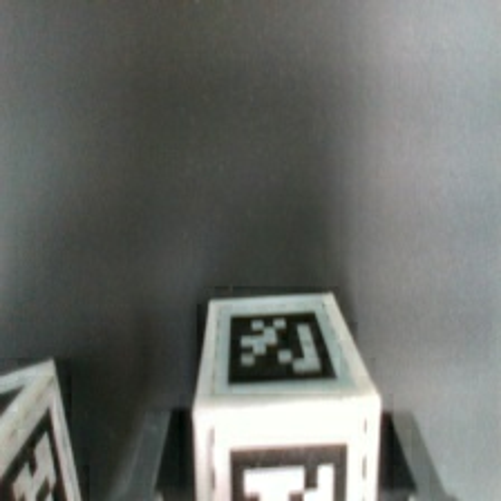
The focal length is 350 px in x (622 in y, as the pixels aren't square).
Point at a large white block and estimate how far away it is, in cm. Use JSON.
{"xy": [287, 408], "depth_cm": 5.7}
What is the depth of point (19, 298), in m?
0.087
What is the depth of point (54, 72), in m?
0.081
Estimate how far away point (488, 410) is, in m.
0.095
